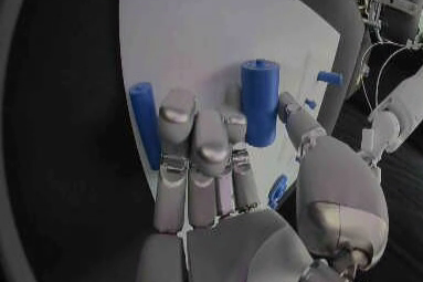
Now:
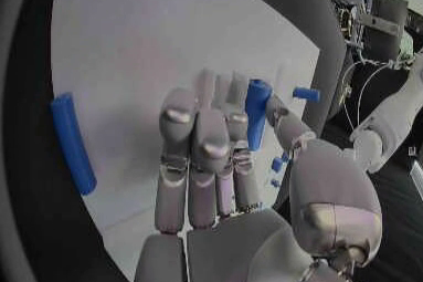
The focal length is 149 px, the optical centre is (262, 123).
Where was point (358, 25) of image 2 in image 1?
[375, 4]
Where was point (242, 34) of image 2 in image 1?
[273, 27]
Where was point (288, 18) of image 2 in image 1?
[311, 7]
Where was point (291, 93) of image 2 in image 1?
[313, 77]
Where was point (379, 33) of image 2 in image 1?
[397, 12]
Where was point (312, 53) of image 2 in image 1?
[332, 38]
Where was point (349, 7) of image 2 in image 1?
out of view
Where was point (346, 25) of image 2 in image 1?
[363, 3]
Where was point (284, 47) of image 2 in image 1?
[308, 34]
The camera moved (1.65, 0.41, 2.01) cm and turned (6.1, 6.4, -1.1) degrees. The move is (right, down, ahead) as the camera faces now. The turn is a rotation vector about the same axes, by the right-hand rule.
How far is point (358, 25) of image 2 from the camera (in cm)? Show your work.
Same point in image 1: (375, 4)
Lens distortion: too large to triangulate
Depth by eye ≈ 96.9 cm
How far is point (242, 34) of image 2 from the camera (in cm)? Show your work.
Same point in image 1: (273, 27)
Lens distortion: too large to triangulate
Depth by eye ≈ 14.1 cm
